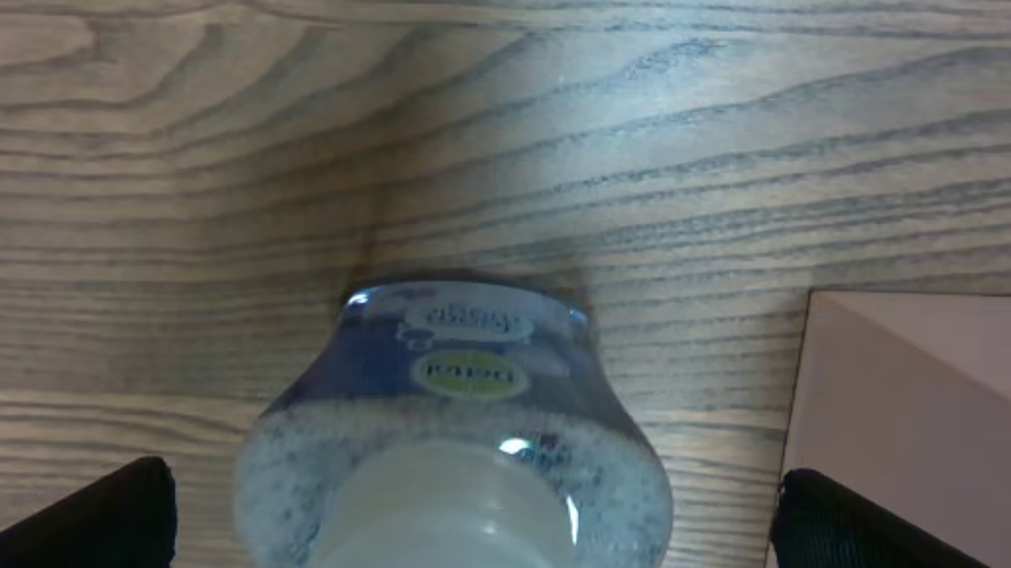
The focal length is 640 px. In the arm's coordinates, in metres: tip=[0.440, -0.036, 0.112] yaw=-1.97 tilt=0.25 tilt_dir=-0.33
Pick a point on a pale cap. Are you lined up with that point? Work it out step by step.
Pale cap: pixel (447, 480)
Going straight down, the gripper lands at: (474, 491)
Offset right in the image ≈ -0.003 m
Offset up in the image ≈ 0.002 m
Image right, in the arm's axes = (cos(yaw), sin(yaw)) = (cos(-1.97), sin(-1.97)) = (-0.389, -0.921)
Image up, in the arm's axes = (-sin(yaw), cos(yaw)) = (0.921, -0.389)
Move = offset right · image right + offset up · image up = -0.003 · (-0.389, -0.921) + 0.002 · (0.921, -0.389) = (0.003, 0.002) m
Target = tip + move = (0.440, -0.036) + (0.003, 0.002) = (0.443, -0.034) m
Distance to move = √(0.003² + 0.002²) = 0.004 m
Lined up (within 0.02 m)? 0.004 < 0.02, so yes
